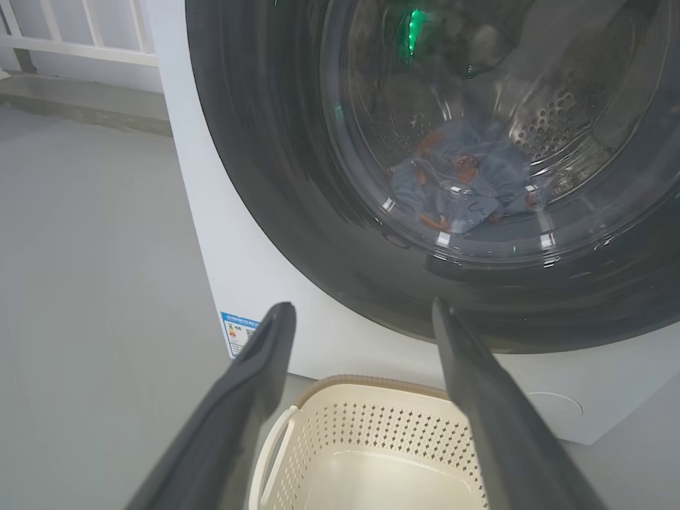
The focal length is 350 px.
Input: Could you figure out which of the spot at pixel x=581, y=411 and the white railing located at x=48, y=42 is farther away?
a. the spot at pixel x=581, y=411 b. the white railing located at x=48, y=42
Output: b.
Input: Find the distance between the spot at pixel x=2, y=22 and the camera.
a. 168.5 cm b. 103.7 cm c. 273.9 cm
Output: b.
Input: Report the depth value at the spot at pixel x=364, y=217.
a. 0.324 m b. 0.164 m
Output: a.
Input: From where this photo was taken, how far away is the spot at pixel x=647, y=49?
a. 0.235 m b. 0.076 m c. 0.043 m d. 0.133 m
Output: a.
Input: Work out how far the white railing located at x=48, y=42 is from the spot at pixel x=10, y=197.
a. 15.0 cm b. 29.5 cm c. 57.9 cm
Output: c.
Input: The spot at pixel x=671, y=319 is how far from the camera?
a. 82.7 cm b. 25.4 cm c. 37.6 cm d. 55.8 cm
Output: b.
